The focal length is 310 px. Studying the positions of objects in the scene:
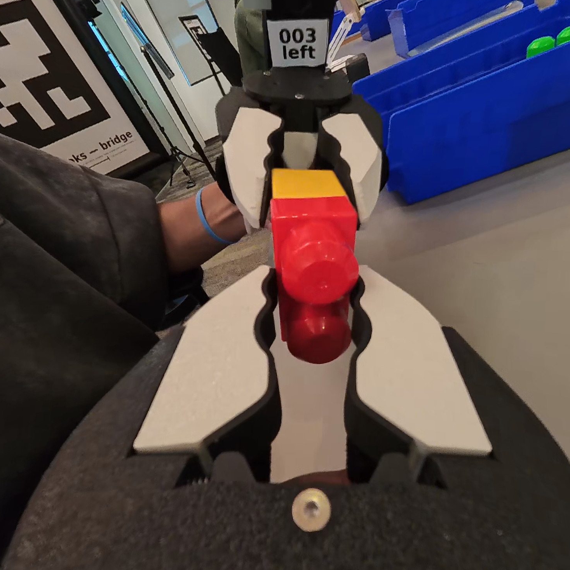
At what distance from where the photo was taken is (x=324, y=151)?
18.9cm

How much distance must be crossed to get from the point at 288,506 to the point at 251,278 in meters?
0.08

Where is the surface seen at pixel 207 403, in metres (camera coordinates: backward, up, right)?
(-0.072, -0.027, -0.017)

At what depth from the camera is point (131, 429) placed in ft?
0.22

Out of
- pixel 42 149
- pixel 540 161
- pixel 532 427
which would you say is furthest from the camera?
pixel 42 149

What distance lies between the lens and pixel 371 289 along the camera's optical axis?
107mm

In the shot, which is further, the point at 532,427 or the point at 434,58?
the point at 434,58

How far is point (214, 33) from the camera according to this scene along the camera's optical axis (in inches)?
83.26

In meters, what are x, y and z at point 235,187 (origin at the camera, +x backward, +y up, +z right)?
(-0.154, 0.046, -0.022)

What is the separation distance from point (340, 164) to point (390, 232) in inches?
7.25

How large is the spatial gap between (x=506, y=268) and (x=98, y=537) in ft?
0.91

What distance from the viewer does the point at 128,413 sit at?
0.232 ft

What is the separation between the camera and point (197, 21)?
8.107 feet

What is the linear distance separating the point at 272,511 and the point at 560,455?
5.6 centimetres

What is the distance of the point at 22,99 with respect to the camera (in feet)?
1.61

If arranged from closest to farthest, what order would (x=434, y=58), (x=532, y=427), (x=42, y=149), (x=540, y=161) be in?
(x=532, y=427) < (x=540, y=161) < (x=434, y=58) < (x=42, y=149)

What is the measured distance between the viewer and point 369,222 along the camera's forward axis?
14.11 inches

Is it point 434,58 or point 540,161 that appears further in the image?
point 434,58

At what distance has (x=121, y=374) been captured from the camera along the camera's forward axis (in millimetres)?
342

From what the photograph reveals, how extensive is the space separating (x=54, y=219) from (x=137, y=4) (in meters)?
5.23

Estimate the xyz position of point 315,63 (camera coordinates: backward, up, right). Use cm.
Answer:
(-22.5, 15.7, 2.4)

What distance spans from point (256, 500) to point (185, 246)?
393 mm
